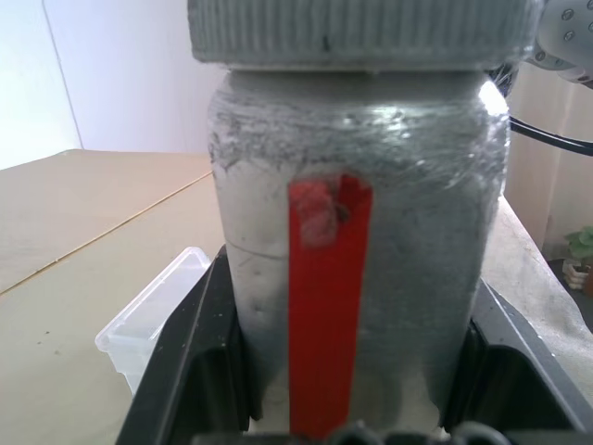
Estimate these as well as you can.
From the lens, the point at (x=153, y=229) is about 15.4 inches away.
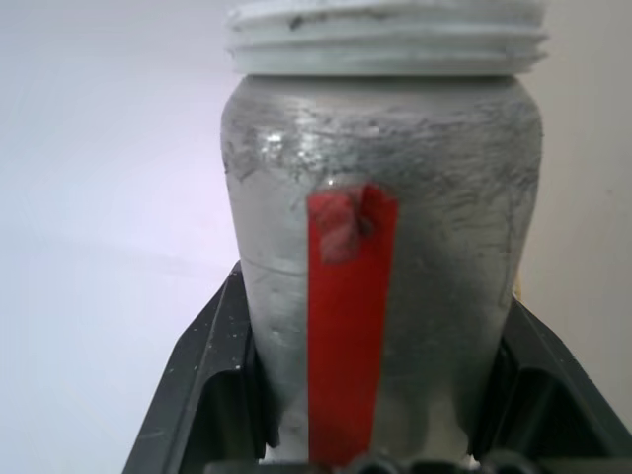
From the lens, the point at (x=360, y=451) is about 2.5 inches away.
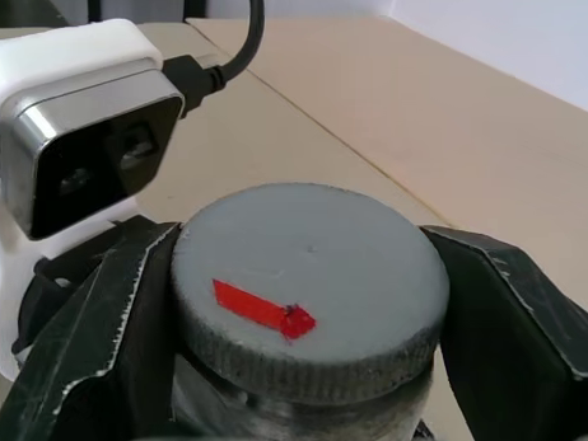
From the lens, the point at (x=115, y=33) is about 4.6 inches away.
